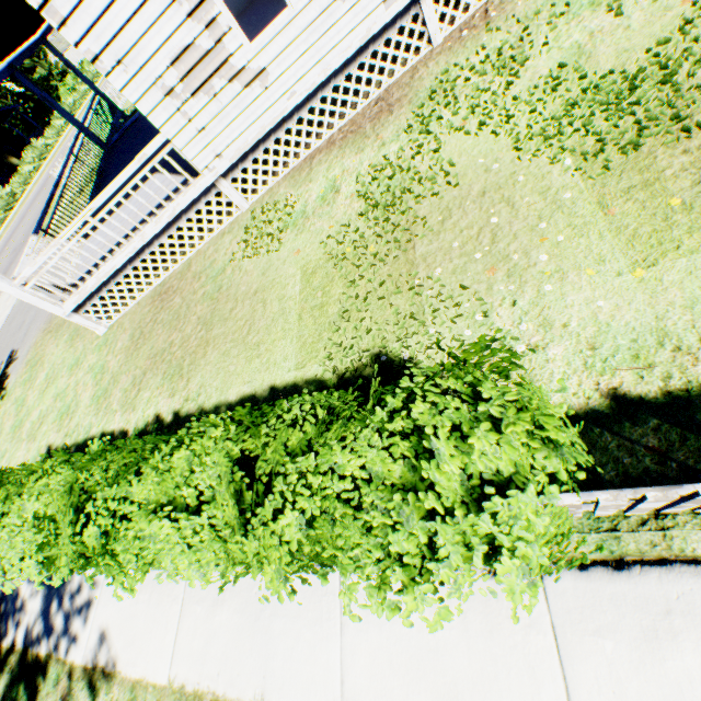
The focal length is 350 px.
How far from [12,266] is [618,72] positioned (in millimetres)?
26925

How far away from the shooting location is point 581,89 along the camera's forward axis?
446cm

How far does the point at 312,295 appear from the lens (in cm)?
553

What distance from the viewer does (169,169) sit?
906 centimetres

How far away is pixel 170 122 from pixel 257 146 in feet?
5.24

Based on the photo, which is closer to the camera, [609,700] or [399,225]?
[609,700]

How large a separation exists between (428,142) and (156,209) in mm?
5703

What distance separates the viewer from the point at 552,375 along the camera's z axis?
10.8ft

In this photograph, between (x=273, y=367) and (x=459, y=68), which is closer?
(x=273, y=367)

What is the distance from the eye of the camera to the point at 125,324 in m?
8.66

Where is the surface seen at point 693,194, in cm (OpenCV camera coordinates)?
(326, -148, 333)

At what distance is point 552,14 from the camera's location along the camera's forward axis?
17.6ft

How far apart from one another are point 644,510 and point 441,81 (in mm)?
6910

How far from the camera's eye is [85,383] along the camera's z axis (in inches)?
330

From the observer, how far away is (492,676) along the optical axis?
256 cm

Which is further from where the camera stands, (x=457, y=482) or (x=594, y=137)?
(x=594, y=137)

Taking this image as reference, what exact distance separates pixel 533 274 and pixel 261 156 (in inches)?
241

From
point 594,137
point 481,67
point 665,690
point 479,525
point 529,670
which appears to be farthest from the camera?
point 481,67

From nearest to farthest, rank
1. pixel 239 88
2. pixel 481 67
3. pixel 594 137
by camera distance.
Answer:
pixel 594 137 → pixel 481 67 → pixel 239 88

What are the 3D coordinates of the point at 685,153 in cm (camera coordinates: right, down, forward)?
(337, -198, 353)

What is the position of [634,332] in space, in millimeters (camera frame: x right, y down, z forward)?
(2515, -160, 3102)

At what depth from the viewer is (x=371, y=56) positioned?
7996mm

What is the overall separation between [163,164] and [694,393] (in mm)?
11594
